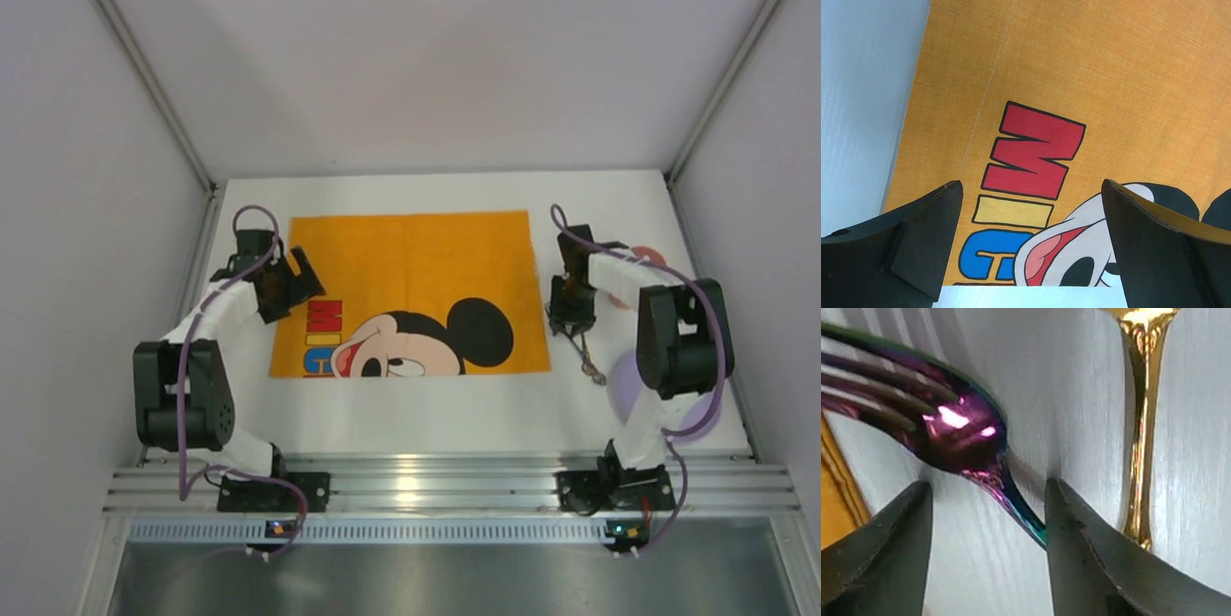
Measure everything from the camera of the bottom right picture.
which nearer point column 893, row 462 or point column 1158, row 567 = Point column 1158, row 567.
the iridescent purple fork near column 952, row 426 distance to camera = 12.6 cm.
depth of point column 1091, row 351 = 11.9 cm.
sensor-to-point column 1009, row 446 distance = 13.8 cm.
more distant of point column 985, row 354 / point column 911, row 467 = Point column 911, row 467.
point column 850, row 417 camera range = 12.7 cm.
